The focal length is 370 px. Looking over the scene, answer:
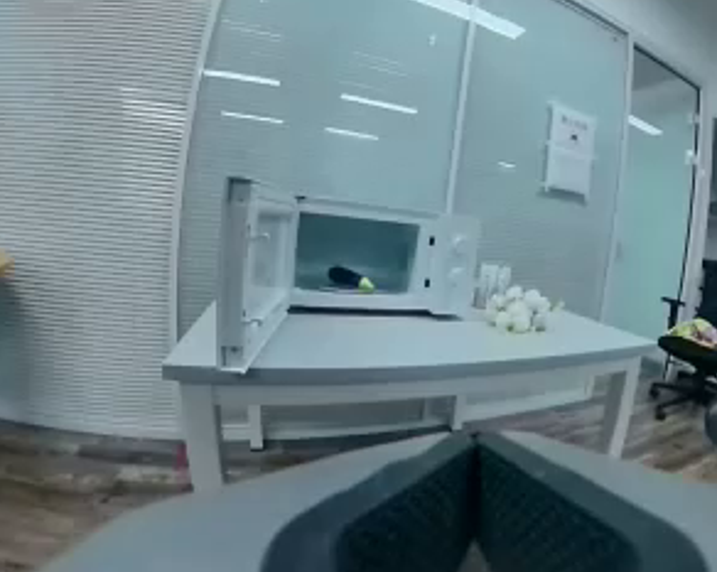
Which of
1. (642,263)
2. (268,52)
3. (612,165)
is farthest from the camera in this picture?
(642,263)

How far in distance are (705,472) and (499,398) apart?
1.071 meters

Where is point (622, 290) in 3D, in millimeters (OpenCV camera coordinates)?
(1585, 55, 1874)

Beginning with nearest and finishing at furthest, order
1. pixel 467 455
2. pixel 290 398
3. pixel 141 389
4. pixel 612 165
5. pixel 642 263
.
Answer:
pixel 467 455 < pixel 290 398 < pixel 141 389 < pixel 612 165 < pixel 642 263

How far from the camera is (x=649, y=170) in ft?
5.802

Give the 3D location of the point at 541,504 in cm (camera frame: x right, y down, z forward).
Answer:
(3.8, 5.1, 7.1)

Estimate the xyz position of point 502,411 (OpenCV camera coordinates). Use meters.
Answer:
(0.720, 0.674, 1.795)

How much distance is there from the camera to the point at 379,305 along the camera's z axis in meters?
0.865

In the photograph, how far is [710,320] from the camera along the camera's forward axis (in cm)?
167.1

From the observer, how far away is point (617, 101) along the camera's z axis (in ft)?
5.224

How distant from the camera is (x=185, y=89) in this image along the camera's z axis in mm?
1312

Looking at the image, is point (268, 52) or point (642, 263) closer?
point (268, 52)

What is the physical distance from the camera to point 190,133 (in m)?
1.340

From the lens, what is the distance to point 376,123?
1434 mm

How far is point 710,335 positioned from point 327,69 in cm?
258.4

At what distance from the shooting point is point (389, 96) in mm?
1418

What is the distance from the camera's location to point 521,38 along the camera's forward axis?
1.446 m

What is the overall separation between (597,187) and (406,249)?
4.530 feet

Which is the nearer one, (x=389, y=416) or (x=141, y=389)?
(x=141, y=389)

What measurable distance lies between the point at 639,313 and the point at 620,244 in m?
0.537

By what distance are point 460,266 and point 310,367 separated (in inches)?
17.64

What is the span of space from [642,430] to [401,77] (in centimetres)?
210.3

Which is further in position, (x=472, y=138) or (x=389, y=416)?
(x=389, y=416)
